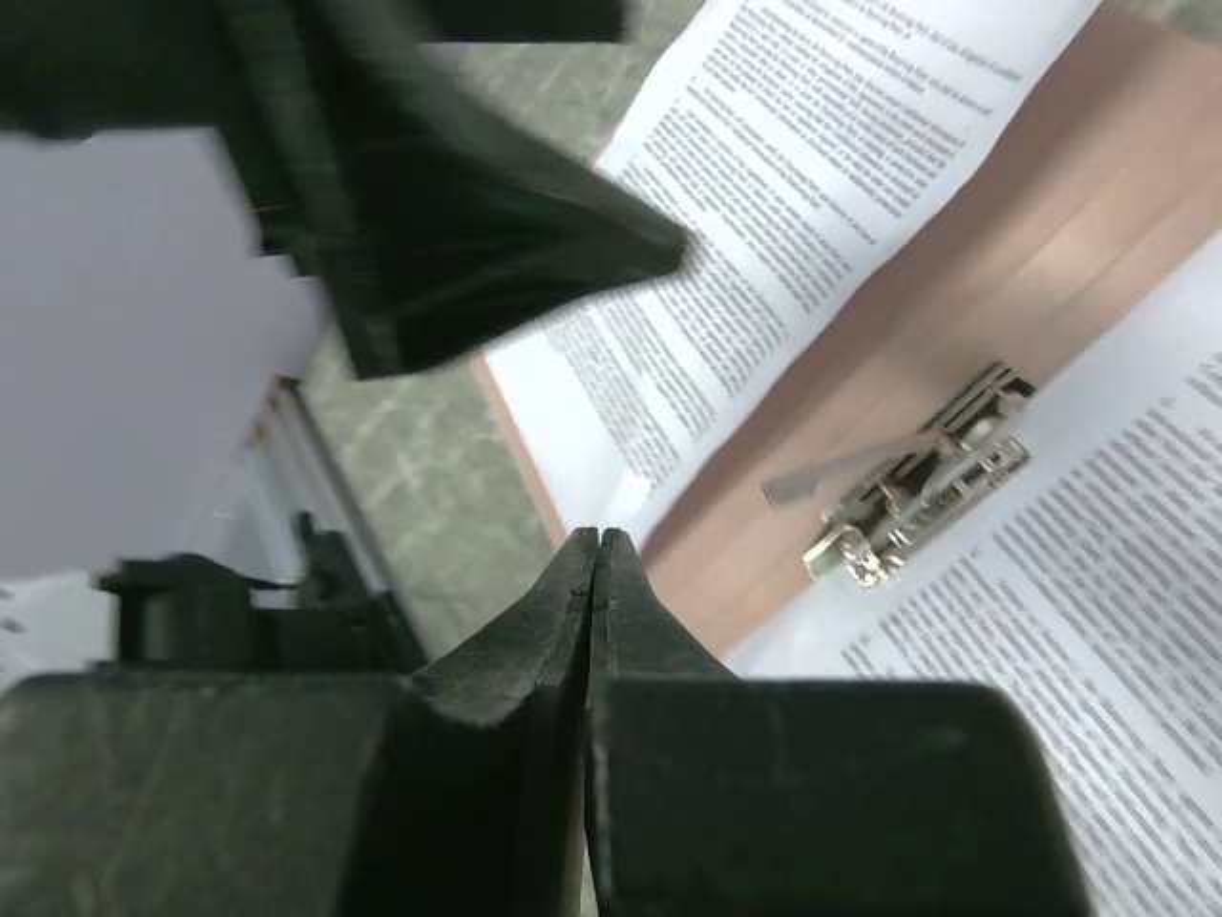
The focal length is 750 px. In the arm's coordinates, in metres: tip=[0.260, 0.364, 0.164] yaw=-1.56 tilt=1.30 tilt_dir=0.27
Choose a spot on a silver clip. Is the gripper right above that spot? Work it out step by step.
Silver clip: pixel (917, 478)
Going straight down, the gripper lands at: (905, 612)
Offset right in the image ≈ 0.009 m
Offset up in the image ≈ 0.045 m
Image right, in the arm's axes = (cos(yaw), sin(yaw)) = (cos(-1.56), sin(-1.56)) = (0.011, -1.000)
Image up, in the arm's axes = (-sin(yaw), cos(yaw)) = (1.000, 0.011)
Move = offset right * image right + offset up * image up = 0.009 * (0.011, -1.000) + 0.045 * (1.000, 0.011) = (0.045, -0.009) m
New position = tip + move = (0.260, 0.364) + (0.045, -0.009) = (0.305, 0.355) m
Distance to move = sqrt(0.045^2 + (-0.009)^2) = 0.046 m
Lined up (within 0.02 m)? 0.046 >= 0.02, so no
